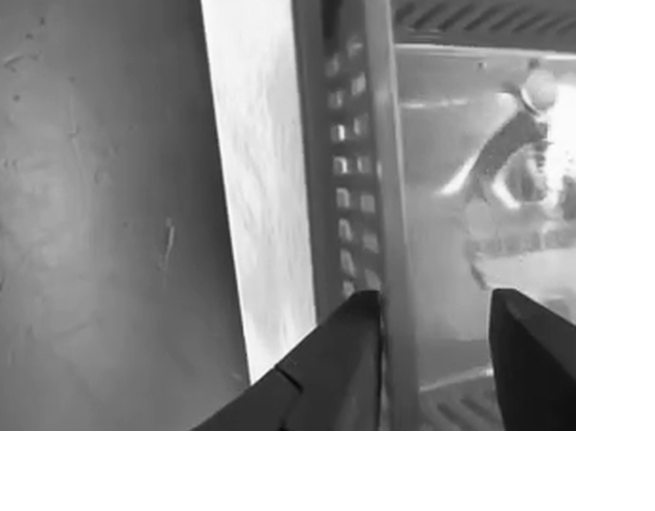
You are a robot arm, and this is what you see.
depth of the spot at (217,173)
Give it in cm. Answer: 32.4
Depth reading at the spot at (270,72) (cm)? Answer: 17.0
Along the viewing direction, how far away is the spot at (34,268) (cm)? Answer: 31.5
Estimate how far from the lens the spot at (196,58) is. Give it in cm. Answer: 32.2
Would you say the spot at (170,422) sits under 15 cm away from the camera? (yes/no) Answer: No
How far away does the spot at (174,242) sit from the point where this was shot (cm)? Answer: 32.2
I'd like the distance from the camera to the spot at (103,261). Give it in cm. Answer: 31.9
